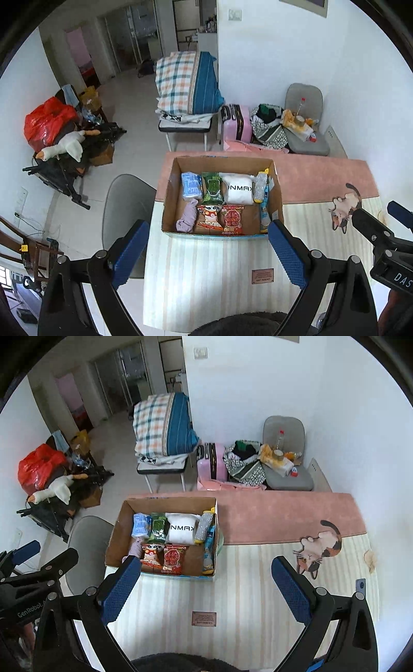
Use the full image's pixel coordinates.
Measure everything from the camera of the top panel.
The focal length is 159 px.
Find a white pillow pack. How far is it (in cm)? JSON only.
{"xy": [239, 191], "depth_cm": 50.5}
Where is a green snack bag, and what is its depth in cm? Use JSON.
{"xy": [211, 188], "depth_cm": 52.8}
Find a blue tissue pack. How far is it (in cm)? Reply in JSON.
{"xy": [191, 186], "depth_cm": 53.5}
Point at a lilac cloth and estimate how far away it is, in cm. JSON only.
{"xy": [185, 218], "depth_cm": 47.4}
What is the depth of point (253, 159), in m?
0.514
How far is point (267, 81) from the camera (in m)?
1.051
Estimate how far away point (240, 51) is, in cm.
86.8
